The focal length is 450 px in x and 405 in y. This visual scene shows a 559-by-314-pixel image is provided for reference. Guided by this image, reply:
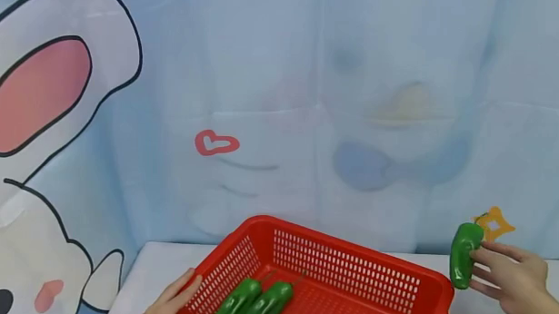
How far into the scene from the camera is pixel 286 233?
29.56 inches

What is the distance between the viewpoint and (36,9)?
20.06 inches

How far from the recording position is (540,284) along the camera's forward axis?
1.639ft

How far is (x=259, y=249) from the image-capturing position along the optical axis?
773 millimetres

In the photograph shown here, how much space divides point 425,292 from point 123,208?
519 millimetres

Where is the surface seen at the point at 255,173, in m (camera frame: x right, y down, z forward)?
(-0.040, 0.031, 0.738)

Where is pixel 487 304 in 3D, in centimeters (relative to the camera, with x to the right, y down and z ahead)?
(33.0, 26.2, 69.3)

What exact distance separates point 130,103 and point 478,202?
0.575 m

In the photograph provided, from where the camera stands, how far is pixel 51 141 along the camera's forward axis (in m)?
0.564

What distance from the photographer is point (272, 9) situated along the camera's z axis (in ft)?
1.809

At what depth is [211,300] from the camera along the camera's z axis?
688mm

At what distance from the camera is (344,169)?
0.709m

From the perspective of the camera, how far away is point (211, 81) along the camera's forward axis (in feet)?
2.038

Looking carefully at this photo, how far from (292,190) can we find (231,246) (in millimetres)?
146

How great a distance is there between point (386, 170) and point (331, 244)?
15.7cm

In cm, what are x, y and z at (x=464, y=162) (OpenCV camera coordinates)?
(28.0, 1.1, 67.9)
